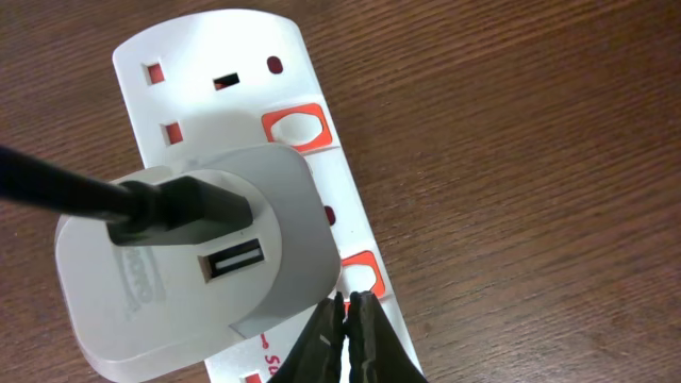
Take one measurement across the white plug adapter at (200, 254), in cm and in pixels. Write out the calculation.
True span ≈ 6.2 cm
Endpoints: (67, 302), (323, 211)
Span in pixels = √((323 − 67)² + (302 − 211)²) = 272 px
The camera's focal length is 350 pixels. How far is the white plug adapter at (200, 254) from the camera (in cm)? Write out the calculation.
Distance from the camera = focal length × true span / span in pixels = 350 × 6.2 / 272 = 8.0 cm
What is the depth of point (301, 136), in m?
0.117
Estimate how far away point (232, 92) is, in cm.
11.6
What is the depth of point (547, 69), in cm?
14.4
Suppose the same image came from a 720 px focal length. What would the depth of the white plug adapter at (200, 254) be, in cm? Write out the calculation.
Distance from the camera = focal length × true span / span in pixels = 720 × 6.2 / 272 = 16.4 cm
